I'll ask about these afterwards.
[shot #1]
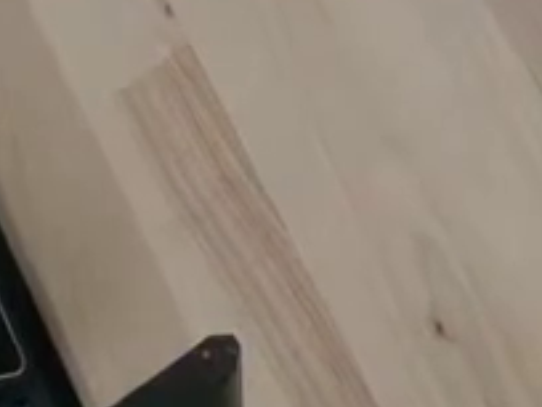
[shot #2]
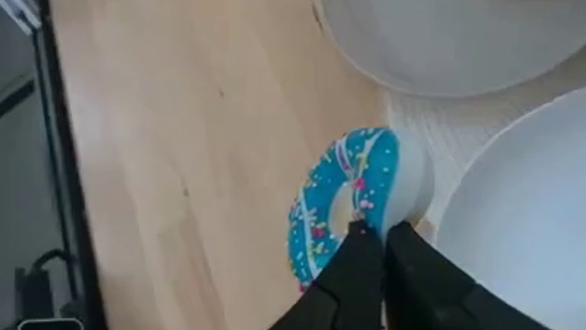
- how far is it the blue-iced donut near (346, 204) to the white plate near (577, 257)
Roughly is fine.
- 6 inches
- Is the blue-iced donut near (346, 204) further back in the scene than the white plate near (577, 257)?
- no
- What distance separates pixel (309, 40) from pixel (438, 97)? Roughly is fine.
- 4 inches
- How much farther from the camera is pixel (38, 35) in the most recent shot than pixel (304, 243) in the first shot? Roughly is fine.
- 8 inches
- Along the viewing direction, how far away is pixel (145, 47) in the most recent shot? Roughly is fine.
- 16 inches
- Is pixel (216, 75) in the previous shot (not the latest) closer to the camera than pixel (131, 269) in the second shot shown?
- yes
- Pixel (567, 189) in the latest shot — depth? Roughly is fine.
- 9 inches
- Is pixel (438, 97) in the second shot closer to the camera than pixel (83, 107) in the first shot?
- yes
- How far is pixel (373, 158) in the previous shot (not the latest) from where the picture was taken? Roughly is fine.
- 11 inches
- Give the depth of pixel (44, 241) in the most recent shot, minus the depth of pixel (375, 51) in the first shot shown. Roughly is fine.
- 4 inches
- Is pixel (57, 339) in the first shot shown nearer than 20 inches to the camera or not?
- yes
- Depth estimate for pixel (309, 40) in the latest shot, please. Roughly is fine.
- 13 inches
